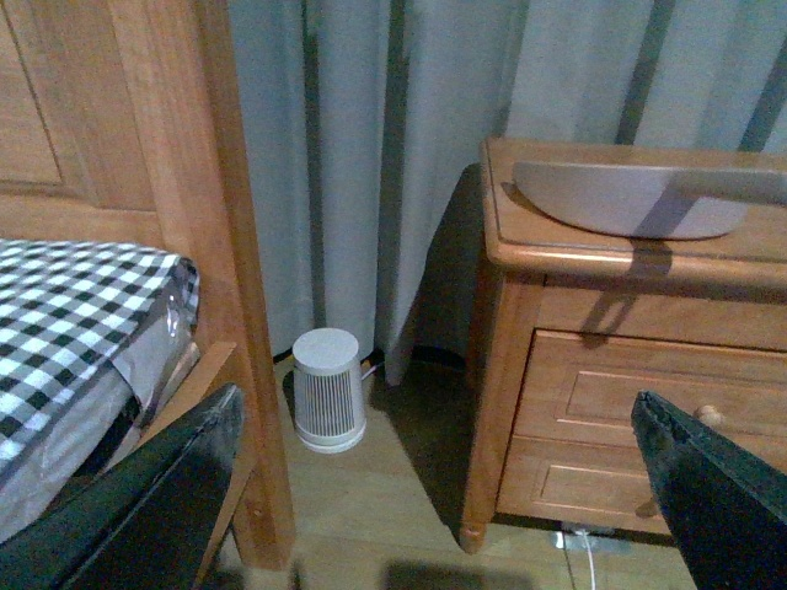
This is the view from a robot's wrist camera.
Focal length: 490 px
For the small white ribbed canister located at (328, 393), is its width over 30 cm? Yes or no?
No
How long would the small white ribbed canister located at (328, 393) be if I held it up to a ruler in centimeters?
21 cm
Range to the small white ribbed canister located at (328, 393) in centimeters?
79 cm
